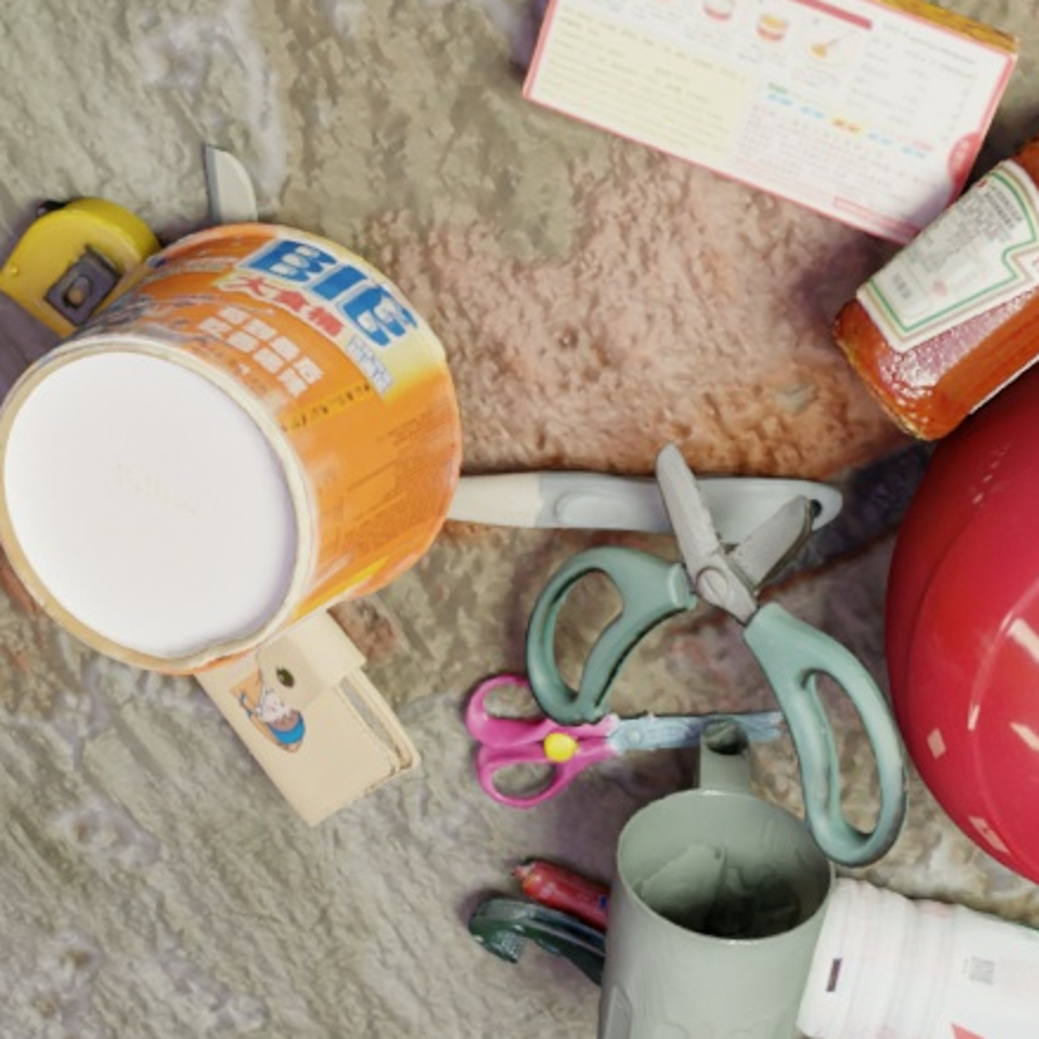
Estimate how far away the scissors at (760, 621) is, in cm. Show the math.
Opposite edges: (536, 607), (908, 798)
Actual size across the view ~ 15.6 cm
Size in the image = sqrt((908 - 536)**2 + (798 - 607)**2) = 418 px
Focal length ~ 2170 px
Depth = focal length * actual size / size in the image = 2170 * 15.6 / 418 = 81.0 cm
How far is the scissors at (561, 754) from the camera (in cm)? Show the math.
Opposite edges: (467, 692), (780, 738)
Actual size across the view ~ 13.1 cm
Size in the image = sqrt((780 - 467)**2 + (738 - 692)**2) = 316 px
Depth = focal length * actual size / size in the image = 2170 * 13.1 / 316 = 90.0 cm
